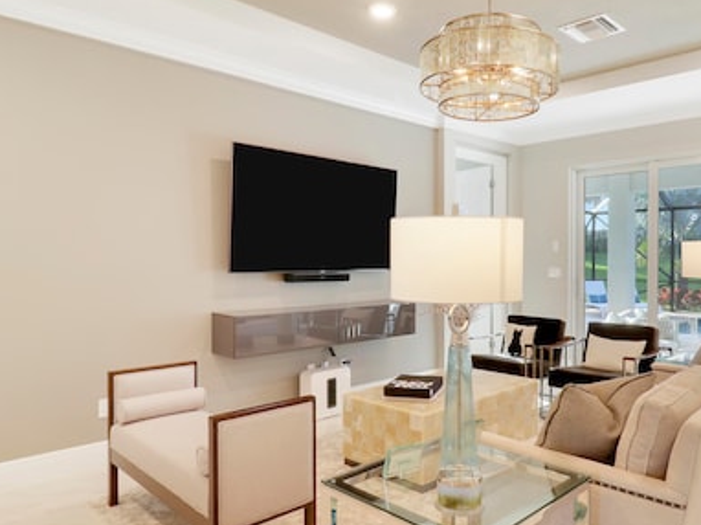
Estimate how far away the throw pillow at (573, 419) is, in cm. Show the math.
Opposite edges: (548, 413), (619, 433)
Actual span ≈ 26.1 cm
Span in pixels = sqrt((619 - 548)^2 + (433 - 413)^2) = 74 px
Focal length ≈ 580 px
Distance from the camera = focal length * actual span / span in pixels = 580 * 26.1 / 74 = 204.6 cm
